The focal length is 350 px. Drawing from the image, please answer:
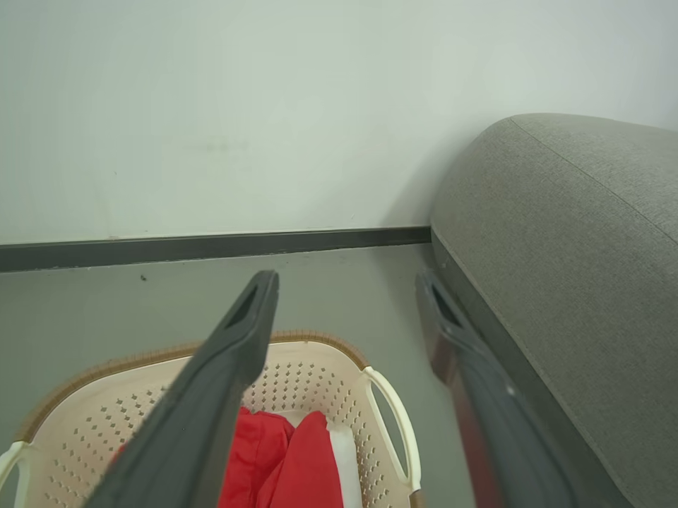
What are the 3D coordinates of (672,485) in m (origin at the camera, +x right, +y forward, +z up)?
(0.319, 0.291, -0.221)

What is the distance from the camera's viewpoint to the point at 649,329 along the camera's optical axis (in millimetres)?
312

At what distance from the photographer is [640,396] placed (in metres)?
0.32

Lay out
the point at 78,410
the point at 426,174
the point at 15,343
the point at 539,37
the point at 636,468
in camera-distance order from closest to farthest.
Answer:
the point at 78,410 → the point at 636,468 → the point at 15,343 → the point at 539,37 → the point at 426,174

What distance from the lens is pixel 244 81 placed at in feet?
1.39

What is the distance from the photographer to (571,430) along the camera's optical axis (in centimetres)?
38.3

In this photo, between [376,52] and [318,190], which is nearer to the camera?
[376,52]

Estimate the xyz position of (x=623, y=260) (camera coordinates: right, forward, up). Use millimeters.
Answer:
(293, 337, -7)

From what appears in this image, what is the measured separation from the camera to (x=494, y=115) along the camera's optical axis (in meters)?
0.56

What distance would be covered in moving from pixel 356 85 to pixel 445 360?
45.5 cm

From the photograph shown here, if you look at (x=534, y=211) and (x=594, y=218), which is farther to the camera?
(x=534, y=211)

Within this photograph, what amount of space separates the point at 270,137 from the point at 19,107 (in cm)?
27.9

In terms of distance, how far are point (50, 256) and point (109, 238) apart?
0.277 ft

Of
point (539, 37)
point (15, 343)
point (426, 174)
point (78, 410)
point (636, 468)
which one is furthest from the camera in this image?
point (426, 174)

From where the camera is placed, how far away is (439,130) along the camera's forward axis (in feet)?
1.82

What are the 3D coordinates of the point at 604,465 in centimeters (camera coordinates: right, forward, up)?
(29.2, 34.6, -23.2)

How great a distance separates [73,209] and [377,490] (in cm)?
51.1

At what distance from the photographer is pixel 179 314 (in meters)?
0.50

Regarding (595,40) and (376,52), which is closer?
(376,52)

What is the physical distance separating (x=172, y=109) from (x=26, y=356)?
352 millimetres

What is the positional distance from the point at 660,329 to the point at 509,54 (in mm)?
412

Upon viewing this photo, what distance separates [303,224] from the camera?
2.000 ft

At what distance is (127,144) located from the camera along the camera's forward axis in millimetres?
430
